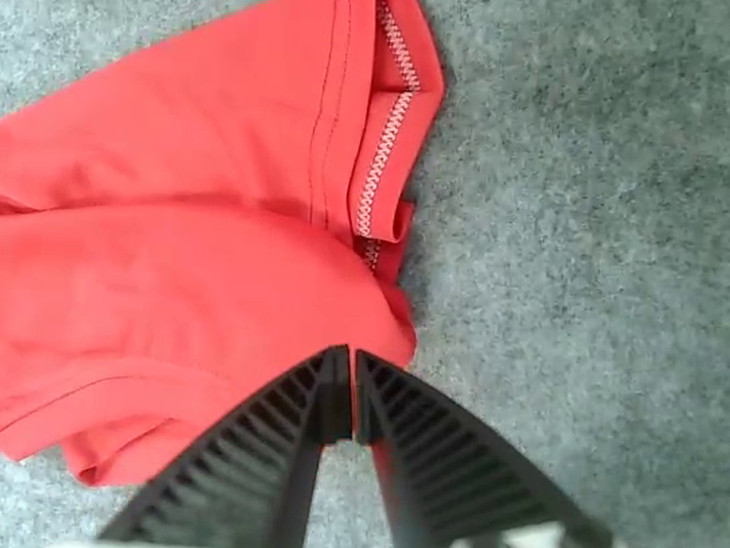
what depth is the spot at pixel (698, 509) at Answer: 0.247 meters
Say the depth of the spot at pixel (297, 223). Answer: 0.223 meters
Give me the range from the camera to the spot at pixel (11, 95). Answer: 0.254 meters
depth of the spot at pixel (582, 224) relative to the spot at pixel (574, 541), how much more Answer: 0.158 meters
